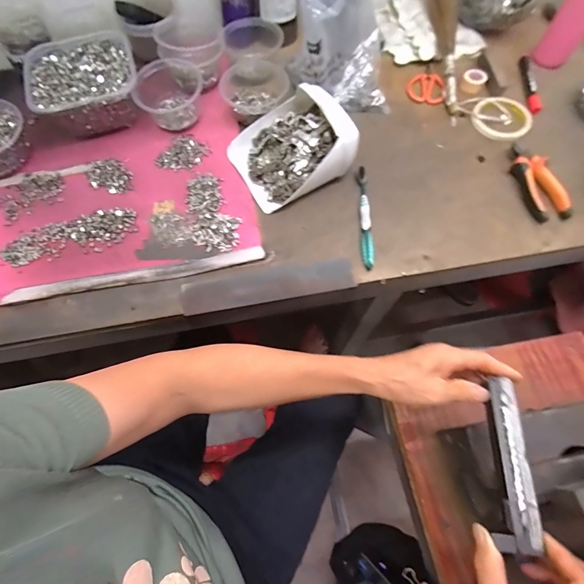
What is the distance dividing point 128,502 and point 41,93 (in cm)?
61.2

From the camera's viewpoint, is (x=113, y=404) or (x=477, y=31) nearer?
(x=113, y=404)

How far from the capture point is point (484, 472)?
36.3 centimetres

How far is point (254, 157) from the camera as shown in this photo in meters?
0.56

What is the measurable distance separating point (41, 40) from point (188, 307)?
537mm

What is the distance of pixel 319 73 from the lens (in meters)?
0.59

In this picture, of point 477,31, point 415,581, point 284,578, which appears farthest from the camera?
point 477,31

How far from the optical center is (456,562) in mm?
382

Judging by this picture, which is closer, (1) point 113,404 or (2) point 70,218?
(1) point 113,404

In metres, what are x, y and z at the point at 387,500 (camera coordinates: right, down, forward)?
(0.283, 0.628, 0.994)

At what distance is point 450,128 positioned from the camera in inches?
24.69

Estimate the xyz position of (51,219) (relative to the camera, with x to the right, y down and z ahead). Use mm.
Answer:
(-378, -113, 517)

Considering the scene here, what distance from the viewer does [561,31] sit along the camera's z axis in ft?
2.12

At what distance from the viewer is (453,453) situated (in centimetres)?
42.0

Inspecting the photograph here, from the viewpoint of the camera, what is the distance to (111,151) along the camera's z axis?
1.886 ft

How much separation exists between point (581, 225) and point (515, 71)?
1.117 feet

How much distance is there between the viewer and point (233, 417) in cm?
108.5

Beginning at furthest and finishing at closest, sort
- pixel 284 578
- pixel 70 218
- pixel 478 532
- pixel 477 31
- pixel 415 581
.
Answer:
pixel 477 31 → pixel 70 218 → pixel 284 578 → pixel 415 581 → pixel 478 532

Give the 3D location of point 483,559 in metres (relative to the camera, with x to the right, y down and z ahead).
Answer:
(0.156, 0.219, 0.272)

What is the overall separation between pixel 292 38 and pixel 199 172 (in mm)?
381

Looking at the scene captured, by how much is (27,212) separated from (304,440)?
0.58 meters

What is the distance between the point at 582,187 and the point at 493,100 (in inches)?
8.55

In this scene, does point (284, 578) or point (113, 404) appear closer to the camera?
point (113, 404)
